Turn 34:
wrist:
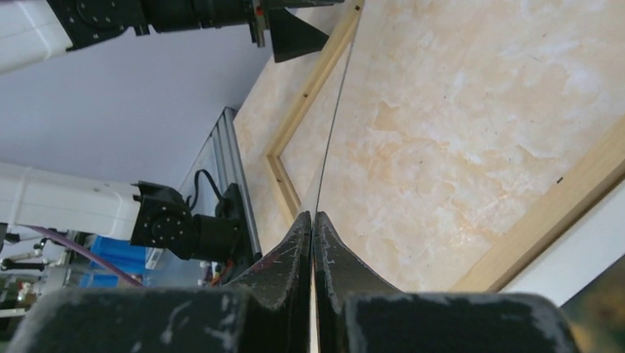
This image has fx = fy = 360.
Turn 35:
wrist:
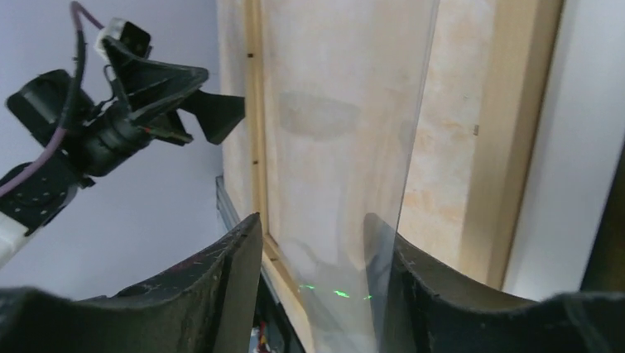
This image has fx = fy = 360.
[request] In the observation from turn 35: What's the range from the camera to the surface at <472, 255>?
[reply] 0.155 m
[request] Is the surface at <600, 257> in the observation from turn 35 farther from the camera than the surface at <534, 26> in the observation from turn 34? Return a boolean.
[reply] false
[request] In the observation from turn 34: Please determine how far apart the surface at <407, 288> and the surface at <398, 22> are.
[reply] 0.262 m
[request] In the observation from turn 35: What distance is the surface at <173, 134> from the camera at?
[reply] 0.393 m
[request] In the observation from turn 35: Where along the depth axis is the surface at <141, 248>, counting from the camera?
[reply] 0.744 m
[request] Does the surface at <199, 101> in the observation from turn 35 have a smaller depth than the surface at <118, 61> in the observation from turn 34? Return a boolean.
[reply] true
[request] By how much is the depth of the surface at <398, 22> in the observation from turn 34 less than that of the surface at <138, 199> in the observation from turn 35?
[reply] 0.331 m
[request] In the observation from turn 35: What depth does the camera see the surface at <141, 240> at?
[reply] 0.735 m
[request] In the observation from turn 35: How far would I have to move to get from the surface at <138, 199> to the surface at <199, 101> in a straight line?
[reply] 0.348 m
